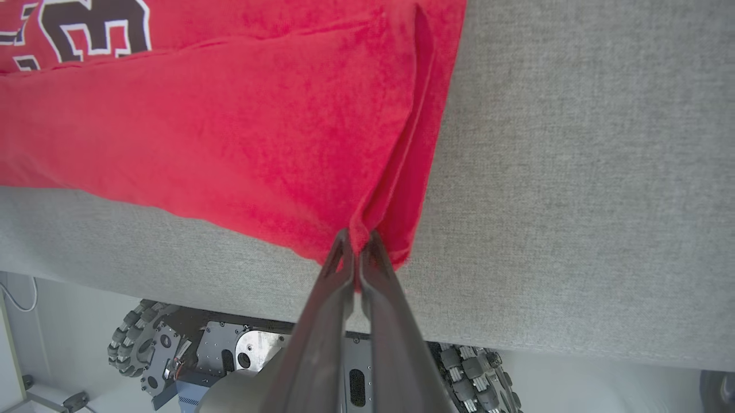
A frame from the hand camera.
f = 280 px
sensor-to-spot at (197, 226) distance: 17.1 centimetres
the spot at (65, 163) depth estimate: 16.7 centimetres
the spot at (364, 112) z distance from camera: 11.6 centimetres
